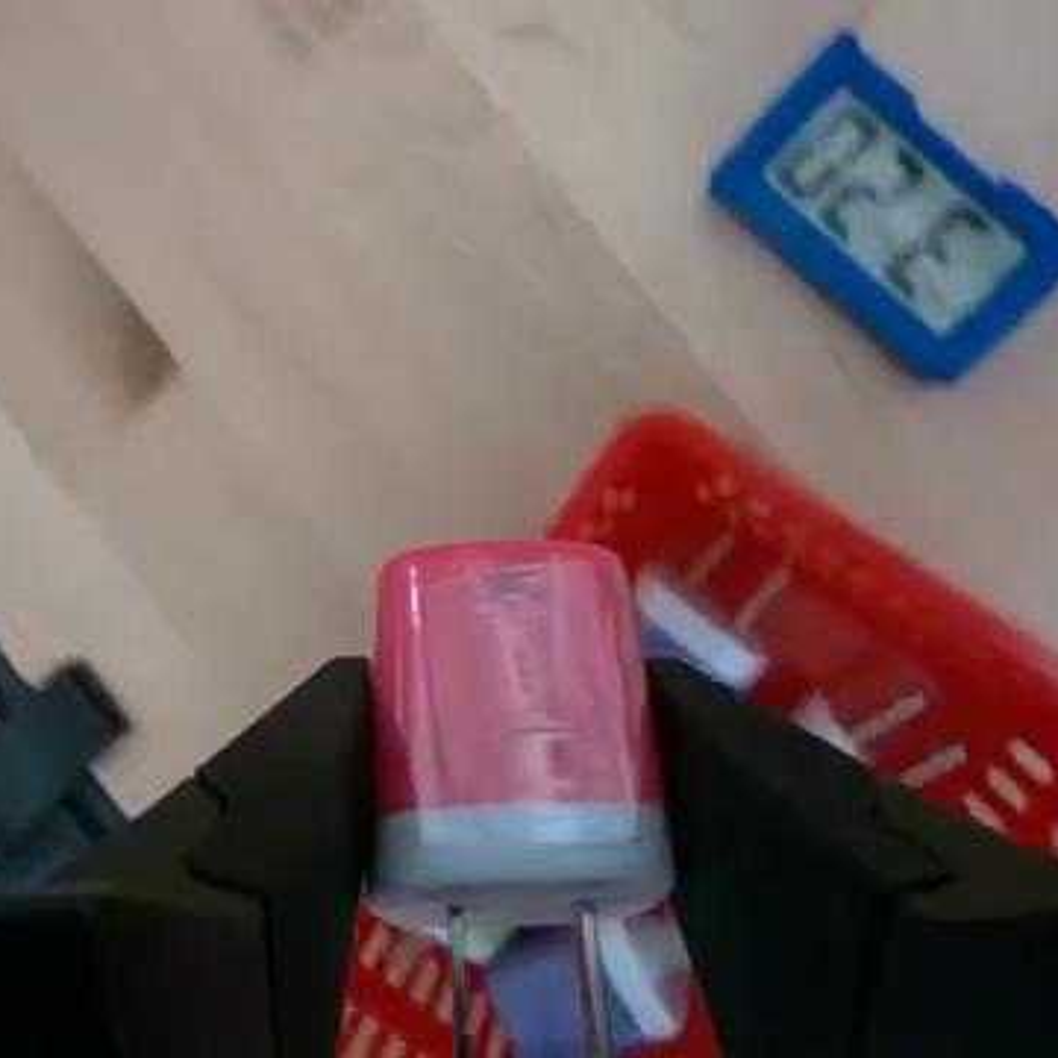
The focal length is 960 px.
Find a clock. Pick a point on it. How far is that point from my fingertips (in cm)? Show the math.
Where the fingertips would meet: at (501, 696), depth: about 10.9 cm
Clock: at (924, 245), depth: about 18.0 cm
Forward = object depth - fingertip depth = 18.0 - 10.9 = 7.1 cm
Right of the fingertips: about 8.7 cm
Down from the fingertips: about -7.3 cm
Total distance = sqrt(forward^2 + right^2 + down^2) = sqrt(7.1^2 + 8.7^2 + (-7.3)^2) = 13.4 cm
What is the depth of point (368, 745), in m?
0.093
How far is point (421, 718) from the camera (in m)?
0.092
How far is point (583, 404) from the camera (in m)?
0.211
